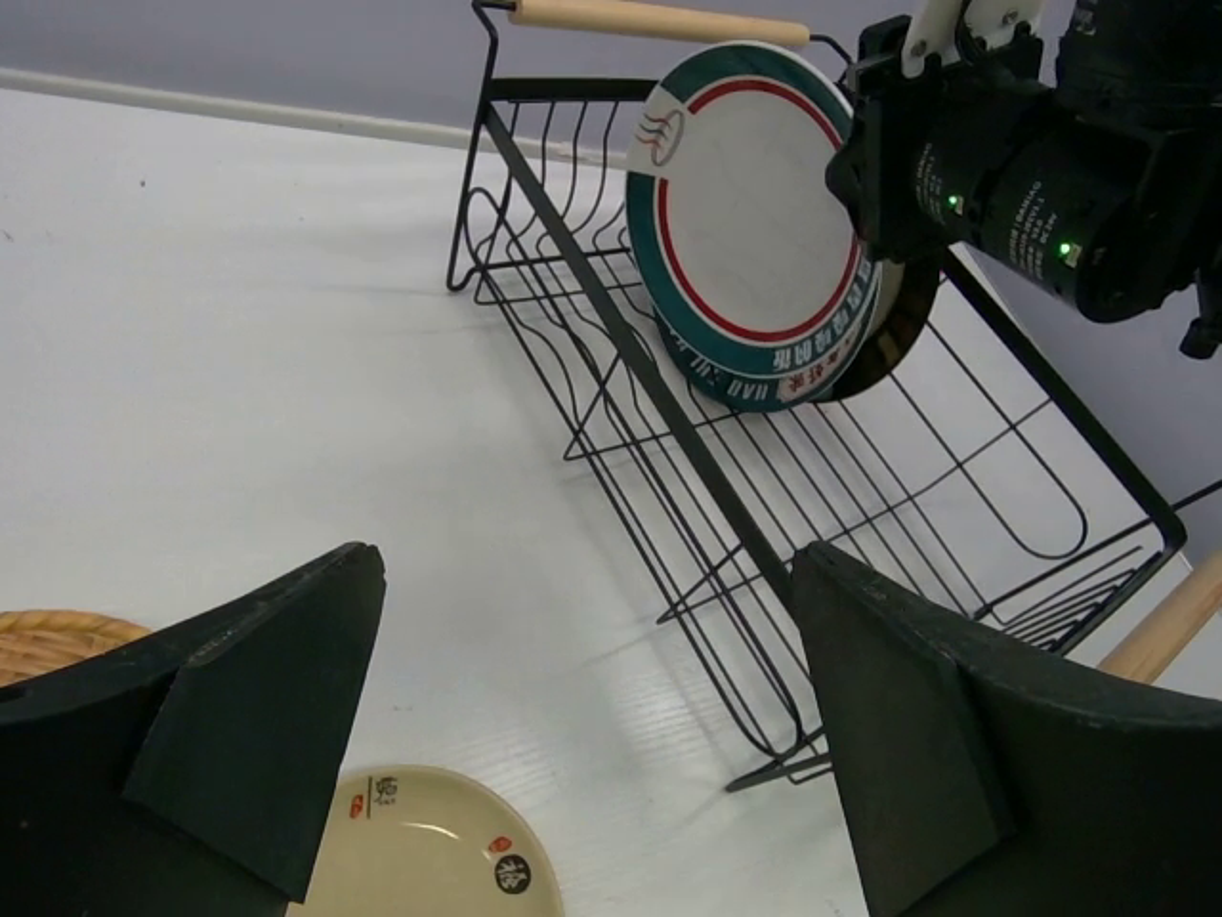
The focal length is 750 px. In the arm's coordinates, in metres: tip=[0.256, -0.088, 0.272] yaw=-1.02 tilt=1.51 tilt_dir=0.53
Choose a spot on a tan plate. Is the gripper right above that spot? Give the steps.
Tan plate: pixel (422, 841)
Where the gripper would land: (407, 805)
Gap right in the image ~ 0.009 m
Gap up in the image ~ -0.015 m
Image right, in the arm's axes = (cos(yaw), sin(yaw)) = (cos(-1.02), sin(-1.02)) = (0.523, -0.852)
Image up, in the arm's axes = (-sin(yaw), cos(yaw)) = (0.852, 0.523)
Move = gap right * image right + gap up * image up = 0.009 * (0.523, -0.852) + (-0.015) * (0.852, 0.523) = (-0.008, -0.016) m
Goal = tip + move = (0.256, -0.088) + (-0.008, -0.016) = (0.248, -0.104) m
Distance to move = sqrt((-0.008)**2 + (-0.016)**2) = 0.018 m
Lined up (within 0.02 m)? 0.018 < 0.02, so yes
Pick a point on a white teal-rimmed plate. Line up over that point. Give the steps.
White teal-rimmed plate: pixel (757, 272)
Where the gripper would land: (407, 805)
Gap right in the image ~ 0.165 m
Gap up in the image ~ 0.321 m
Image right, in the arm's axes = (cos(yaw), sin(yaw)) = (cos(-1.02), sin(-1.02)) = (0.523, -0.852)
Image up, in the arm's axes = (-sin(yaw), cos(yaw)) = (0.852, 0.523)
Move = gap right * image right + gap up * image up = 0.165 * (0.523, -0.852) + 0.321 * (0.852, 0.523) = (0.360, 0.027) m
Goal = tip + move = (0.256, -0.088) + (0.360, 0.027) = (0.616, -0.061) m
Distance to move = sqrt(0.360**2 + 0.027**2) = 0.361 m
Lined up before the move (within 0.02 m)? 0.361 >= 0.02, so no
